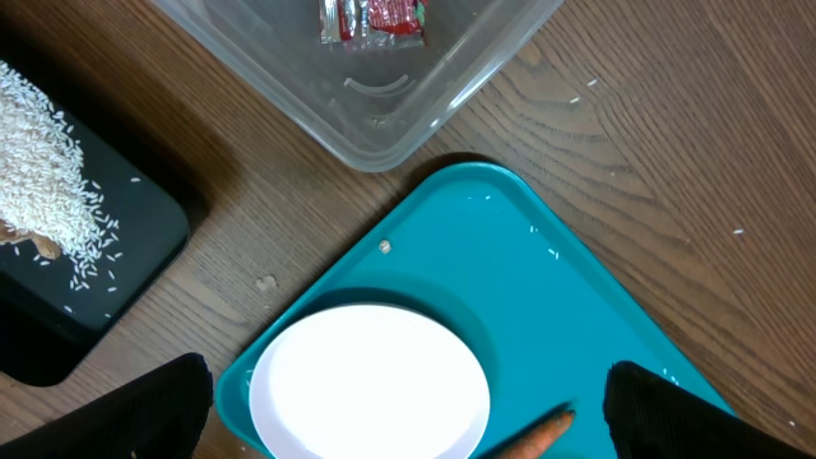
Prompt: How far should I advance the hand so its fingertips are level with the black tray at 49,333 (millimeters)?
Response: 173 mm

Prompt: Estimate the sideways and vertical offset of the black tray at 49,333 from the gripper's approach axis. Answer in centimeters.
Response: left by 27.2 cm and down by 13.4 cm

